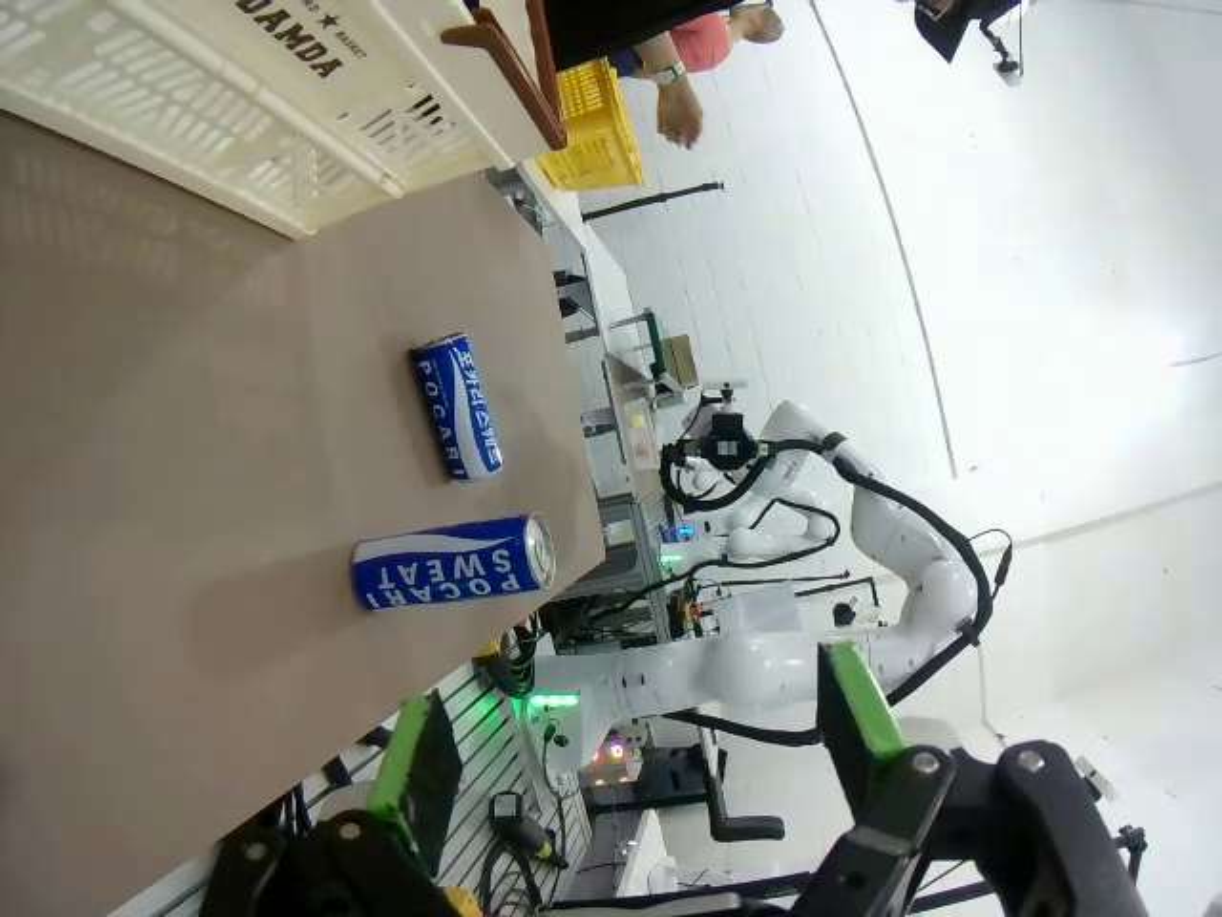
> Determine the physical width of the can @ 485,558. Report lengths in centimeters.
4.9 cm
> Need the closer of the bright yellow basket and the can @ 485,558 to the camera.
the can
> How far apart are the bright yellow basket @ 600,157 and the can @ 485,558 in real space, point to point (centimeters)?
111.5 cm
